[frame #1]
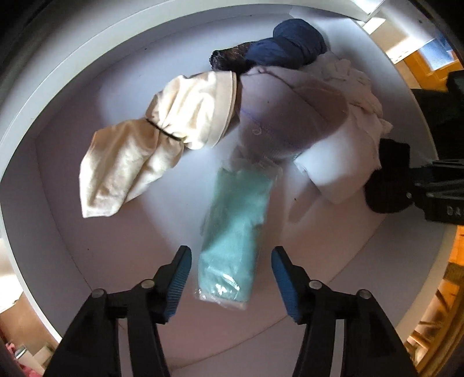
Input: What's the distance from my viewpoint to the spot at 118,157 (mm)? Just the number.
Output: 125
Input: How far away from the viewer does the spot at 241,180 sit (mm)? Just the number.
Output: 173
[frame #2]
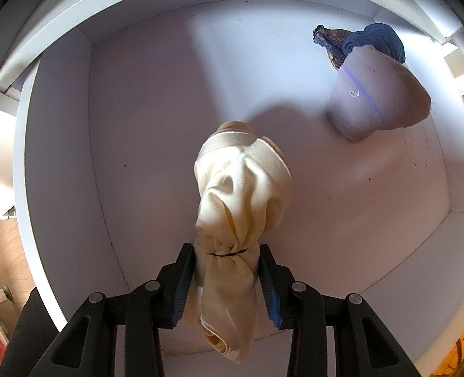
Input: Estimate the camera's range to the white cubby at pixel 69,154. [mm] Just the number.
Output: 117
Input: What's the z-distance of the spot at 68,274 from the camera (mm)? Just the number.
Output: 98
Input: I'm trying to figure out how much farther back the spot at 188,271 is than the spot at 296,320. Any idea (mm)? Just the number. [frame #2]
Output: 37
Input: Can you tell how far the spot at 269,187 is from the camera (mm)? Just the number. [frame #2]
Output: 99
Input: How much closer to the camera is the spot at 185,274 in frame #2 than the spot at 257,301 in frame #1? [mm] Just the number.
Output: 107
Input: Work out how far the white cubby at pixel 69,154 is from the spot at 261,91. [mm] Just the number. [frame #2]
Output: 166
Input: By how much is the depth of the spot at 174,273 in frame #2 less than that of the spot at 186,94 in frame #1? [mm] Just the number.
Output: 47
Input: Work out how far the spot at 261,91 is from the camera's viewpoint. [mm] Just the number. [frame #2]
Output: 137
